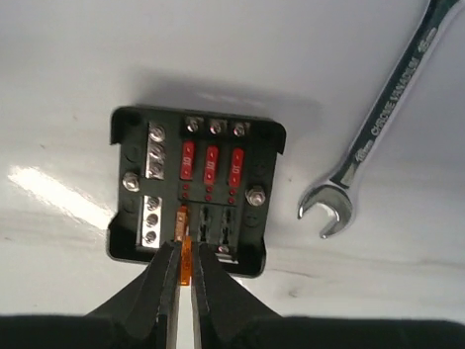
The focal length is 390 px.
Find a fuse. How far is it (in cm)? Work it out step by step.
Location: (236, 155)
Endpoints: (233, 187), (239, 148)
Apparent span = sqrt((239 - 233)^2 + (187 - 148)^2) = 39 px
Real span: about 2.0 cm
Distance = focal length * real span / apparent span = 390 * 2.0 / 39 = 20.0 cm
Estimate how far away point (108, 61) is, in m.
0.220
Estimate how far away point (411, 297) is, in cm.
24.3
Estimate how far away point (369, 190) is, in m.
0.226
